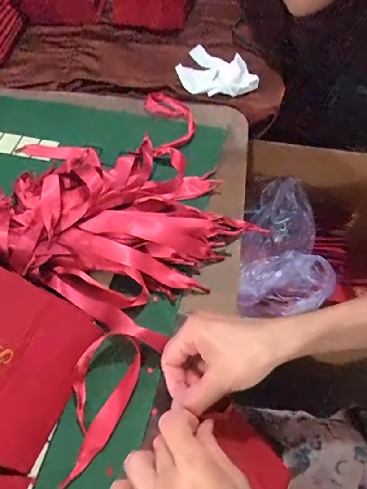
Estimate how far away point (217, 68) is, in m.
0.560
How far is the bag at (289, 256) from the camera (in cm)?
67.9
